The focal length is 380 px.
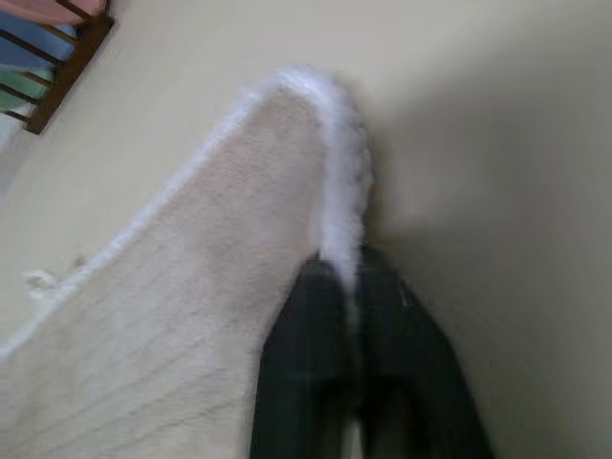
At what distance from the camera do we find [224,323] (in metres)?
0.112

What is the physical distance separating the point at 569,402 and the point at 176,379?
105 millimetres

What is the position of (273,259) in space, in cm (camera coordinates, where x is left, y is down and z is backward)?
(0.8, 0.9, -10.6)

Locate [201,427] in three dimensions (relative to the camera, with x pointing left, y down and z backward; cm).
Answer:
(2.9, 5.8, -10.8)

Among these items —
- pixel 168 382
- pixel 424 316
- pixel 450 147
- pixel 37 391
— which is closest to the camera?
pixel 424 316

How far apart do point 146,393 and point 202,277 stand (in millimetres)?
47

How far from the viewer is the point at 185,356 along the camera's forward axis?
121 mm

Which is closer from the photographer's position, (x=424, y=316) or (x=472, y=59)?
(x=424, y=316)

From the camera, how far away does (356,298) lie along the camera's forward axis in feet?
0.242

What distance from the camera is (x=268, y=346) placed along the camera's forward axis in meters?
0.066

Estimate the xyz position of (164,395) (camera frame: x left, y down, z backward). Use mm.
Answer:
(45, 55, -123)

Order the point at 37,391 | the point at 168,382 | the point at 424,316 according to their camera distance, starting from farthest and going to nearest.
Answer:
the point at 37,391
the point at 168,382
the point at 424,316

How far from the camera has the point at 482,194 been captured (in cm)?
8.4

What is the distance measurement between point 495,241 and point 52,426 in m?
0.202

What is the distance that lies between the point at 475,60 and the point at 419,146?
0.026m

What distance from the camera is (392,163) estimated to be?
0.317 ft

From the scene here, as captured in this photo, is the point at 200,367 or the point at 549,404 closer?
the point at 549,404

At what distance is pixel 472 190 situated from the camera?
8.5 cm

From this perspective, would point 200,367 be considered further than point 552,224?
Yes

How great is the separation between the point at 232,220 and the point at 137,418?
0.078m

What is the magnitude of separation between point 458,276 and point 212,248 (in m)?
0.077

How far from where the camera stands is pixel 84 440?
15.0 centimetres

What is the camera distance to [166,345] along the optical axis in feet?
0.425
